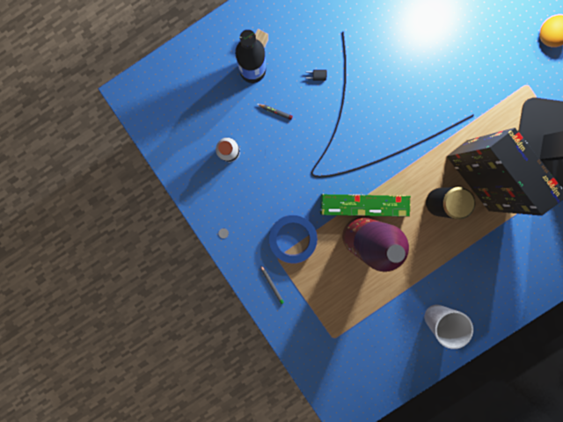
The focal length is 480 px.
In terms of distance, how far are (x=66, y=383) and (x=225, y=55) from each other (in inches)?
52.29

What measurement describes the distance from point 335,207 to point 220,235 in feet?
0.890

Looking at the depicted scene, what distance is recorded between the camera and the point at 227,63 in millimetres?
1093

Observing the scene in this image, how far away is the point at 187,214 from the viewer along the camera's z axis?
110.5 cm

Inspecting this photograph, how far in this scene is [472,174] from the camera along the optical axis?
3.437 feet

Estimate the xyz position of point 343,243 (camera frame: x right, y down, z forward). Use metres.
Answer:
(0.143, 0.074, 1.113)

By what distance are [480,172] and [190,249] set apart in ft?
3.417

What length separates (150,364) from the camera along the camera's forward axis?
1721 millimetres

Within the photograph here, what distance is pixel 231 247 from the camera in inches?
43.71

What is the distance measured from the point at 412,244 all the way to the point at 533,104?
0.418m

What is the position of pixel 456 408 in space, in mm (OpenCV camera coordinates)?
(445, 504, 1237)

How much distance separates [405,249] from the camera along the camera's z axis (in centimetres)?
85.9

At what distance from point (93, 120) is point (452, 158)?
48.06 inches

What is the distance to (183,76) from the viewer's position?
109.2 centimetres

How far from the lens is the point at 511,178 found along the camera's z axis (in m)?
0.899

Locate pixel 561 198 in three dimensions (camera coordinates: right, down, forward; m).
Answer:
(0.516, -0.024, 0.897)

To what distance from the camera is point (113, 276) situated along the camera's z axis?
1706 mm
